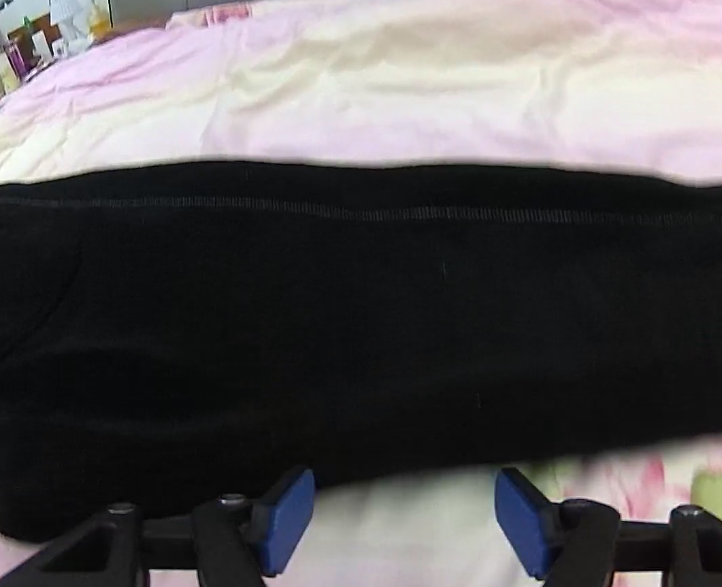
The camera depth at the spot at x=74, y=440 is 23.3 centimetres.
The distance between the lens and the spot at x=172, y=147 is 51.3 centimetres.
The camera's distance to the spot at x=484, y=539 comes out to 19.0 centimetres.
